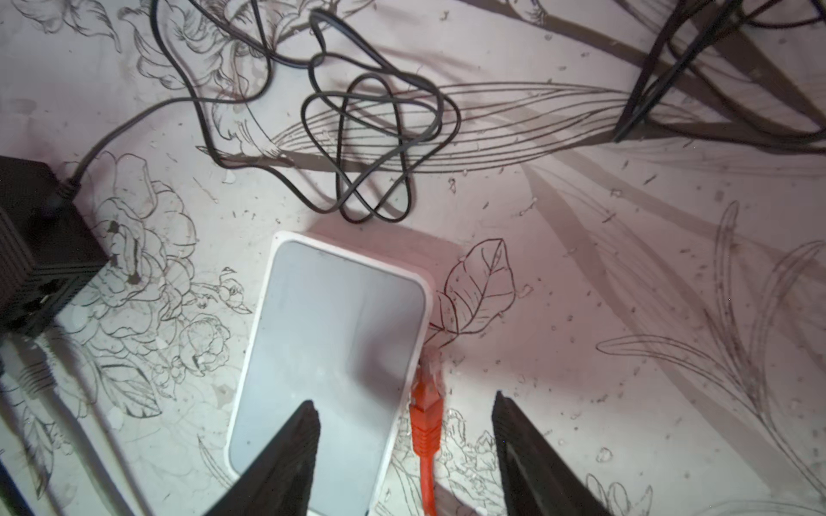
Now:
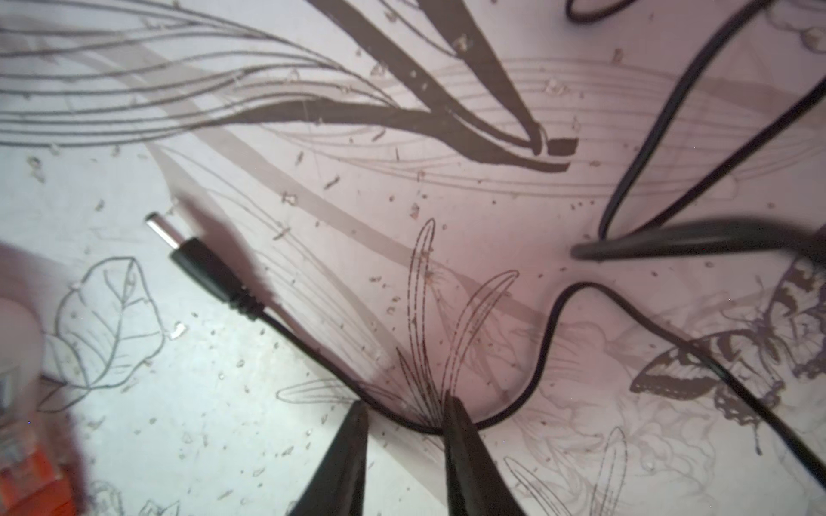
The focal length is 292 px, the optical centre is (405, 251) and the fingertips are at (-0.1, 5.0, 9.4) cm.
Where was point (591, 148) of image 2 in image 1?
out of view
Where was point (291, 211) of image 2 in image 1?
[617, 201]
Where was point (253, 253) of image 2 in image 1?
[585, 232]
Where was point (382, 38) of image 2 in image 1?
[691, 79]
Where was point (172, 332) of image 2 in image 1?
[521, 292]
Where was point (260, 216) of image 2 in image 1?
[593, 206]
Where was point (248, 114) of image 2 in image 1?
[590, 139]
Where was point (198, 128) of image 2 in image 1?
[555, 151]
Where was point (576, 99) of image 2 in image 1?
out of view
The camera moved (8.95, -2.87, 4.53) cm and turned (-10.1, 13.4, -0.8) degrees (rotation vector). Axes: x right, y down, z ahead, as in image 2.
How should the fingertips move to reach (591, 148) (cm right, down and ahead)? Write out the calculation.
Match in image 1: out of view, so can't triangulate
Estimated depth ≈ 8.6 cm
Right of the camera ≈ 5.5 cm
Down from the camera ≈ -2.8 cm
From the fingertips = (right, down, depth) - fingertips = (5.5, -2.8, 8.6) - (-0.1, 5.0, 9.4) = (5.6, -7.8, -0.8) cm
Would the fingertips close on that exact spot? no
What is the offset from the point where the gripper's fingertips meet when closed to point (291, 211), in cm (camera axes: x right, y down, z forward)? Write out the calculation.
Match in image 1: (617, 201)
Lens distortion: small
Corrected for the turn = (617, 201) rotated by (10.1, -13.4, 0.8) degrees = (534, 158)
Parallax in x = 534 - 291 = 243 px
Pixels from centre = 534 - 405 = 129 px
Depth = (focal length · move right - pixels from centre · move ahead) / parallax = (292 · 8.95 - 129 · 4.53) / 243 = (2613.4 - 584.37) / 243 = 2029.03 / 243 = 8.3 cm
Right of the camera = (x - centre x) · depth / focal length = (291 - 405) · 8.3 / 292 = -3.2 cm
Down from the camera = (y - centre y) · depth / focal length = (211 - 251) · 8.3 / 292 = -1.1 cm
From the fingertips = (right, down, depth) - fingertips = (-3.2, -1.1, 8.3) - (-0.1, 5.0, 9.4) = (-3.1, -6.1, -1.1) cm
Would the fingertips close on that exact spot? no
